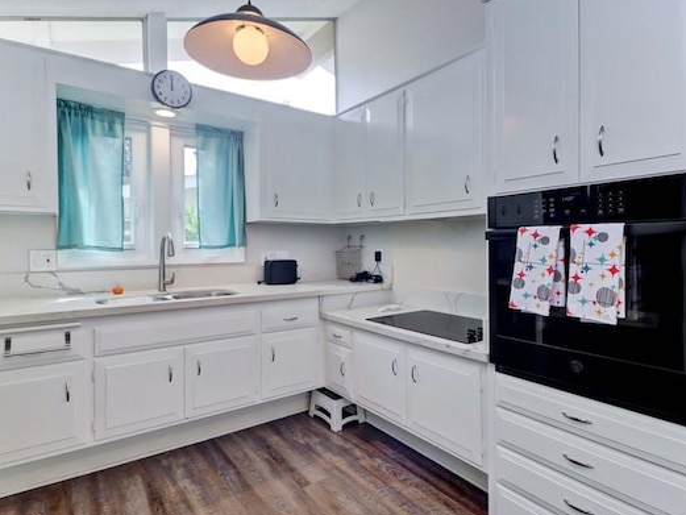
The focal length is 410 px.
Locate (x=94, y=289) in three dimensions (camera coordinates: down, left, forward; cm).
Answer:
(20, 153, 259)

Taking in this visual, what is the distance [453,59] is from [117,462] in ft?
9.30

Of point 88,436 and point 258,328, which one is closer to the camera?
point 88,436

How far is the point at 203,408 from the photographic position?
7.87ft

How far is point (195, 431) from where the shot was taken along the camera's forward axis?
2.53m

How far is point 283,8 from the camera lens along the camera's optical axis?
330 cm

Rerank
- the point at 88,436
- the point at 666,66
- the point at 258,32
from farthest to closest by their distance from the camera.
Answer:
1. the point at 88,436
2. the point at 258,32
3. the point at 666,66

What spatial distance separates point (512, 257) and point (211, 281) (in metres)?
2.15

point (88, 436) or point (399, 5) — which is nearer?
point (88, 436)

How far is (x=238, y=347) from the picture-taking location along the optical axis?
8.21 ft

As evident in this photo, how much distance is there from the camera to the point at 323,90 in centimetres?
373

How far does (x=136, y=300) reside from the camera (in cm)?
233

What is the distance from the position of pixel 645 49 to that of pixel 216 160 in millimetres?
2589

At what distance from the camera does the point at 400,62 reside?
9.98 feet

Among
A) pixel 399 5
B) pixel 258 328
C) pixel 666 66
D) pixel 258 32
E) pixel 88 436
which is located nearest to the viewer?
pixel 666 66

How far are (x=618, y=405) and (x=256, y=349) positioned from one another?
1910mm

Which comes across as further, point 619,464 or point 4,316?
point 4,316

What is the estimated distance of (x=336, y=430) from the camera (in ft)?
8.61

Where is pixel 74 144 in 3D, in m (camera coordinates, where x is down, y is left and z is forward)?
(-0.67, 1.59, 2.49)

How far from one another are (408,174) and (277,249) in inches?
50.9

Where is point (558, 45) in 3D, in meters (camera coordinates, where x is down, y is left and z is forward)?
(-0.76, -0.78, 1.45)

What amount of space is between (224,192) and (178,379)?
4.49 feet

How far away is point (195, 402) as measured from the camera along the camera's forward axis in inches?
93.4
